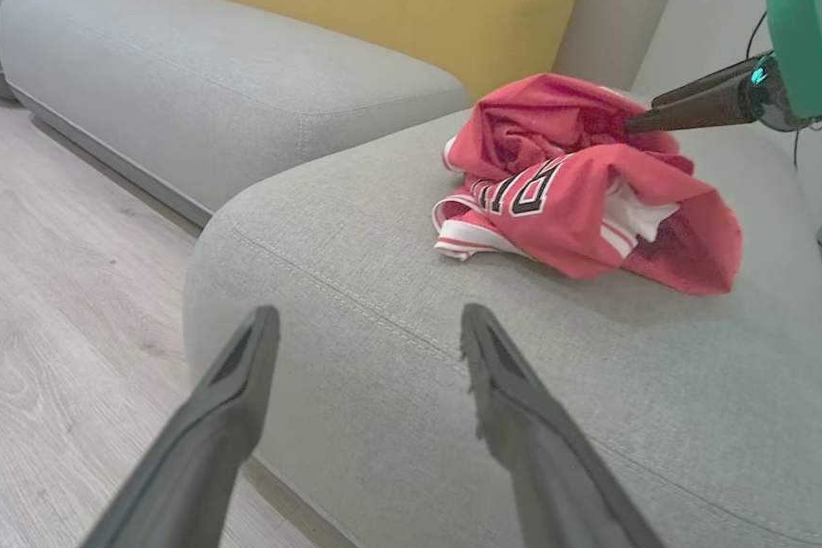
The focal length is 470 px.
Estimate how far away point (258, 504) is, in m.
0.54
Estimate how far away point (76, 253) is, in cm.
86.4
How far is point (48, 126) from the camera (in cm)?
131.2
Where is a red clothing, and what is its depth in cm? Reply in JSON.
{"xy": [586, 229], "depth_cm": 29.6}
